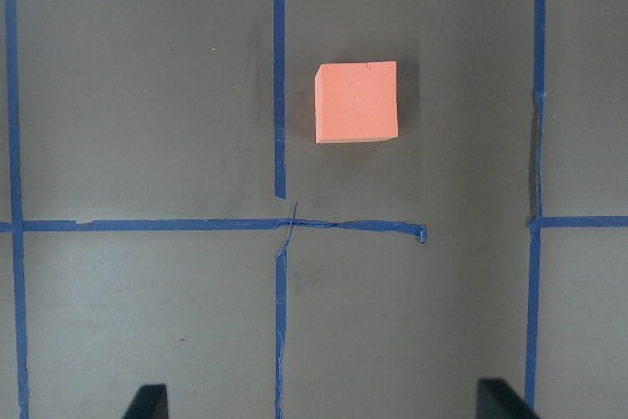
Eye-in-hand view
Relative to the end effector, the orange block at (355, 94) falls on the right.
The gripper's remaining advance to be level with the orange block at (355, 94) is 26.0 cm.
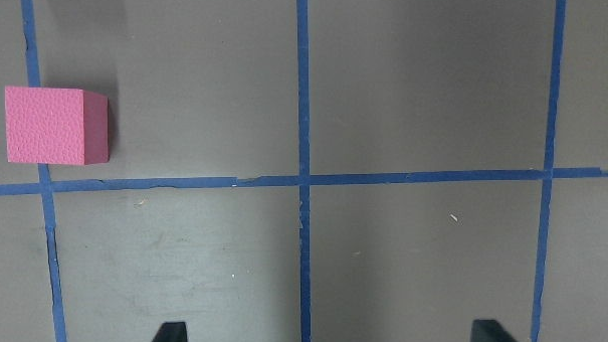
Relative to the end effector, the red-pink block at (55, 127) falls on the left.
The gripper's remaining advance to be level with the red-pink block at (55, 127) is 22.3 cm.
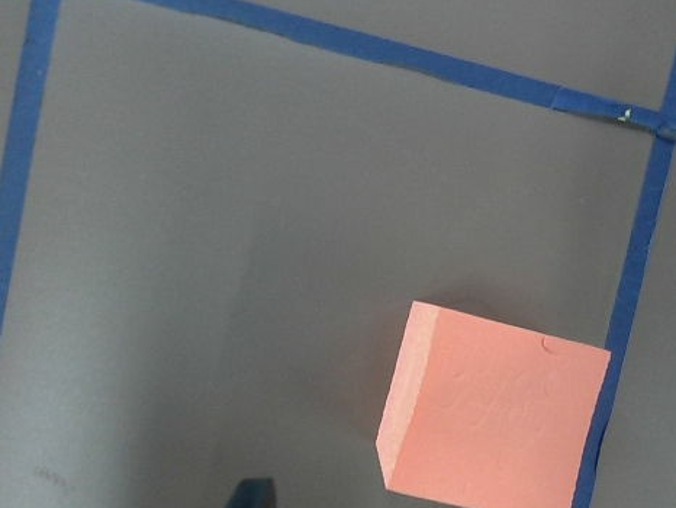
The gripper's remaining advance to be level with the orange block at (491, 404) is 6.0 cm.
